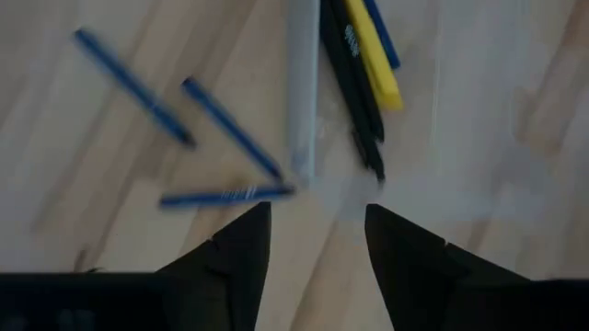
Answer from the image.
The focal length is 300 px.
Fingertips to the yellow pencil: how far? A rough figure will do.
14 centimeters
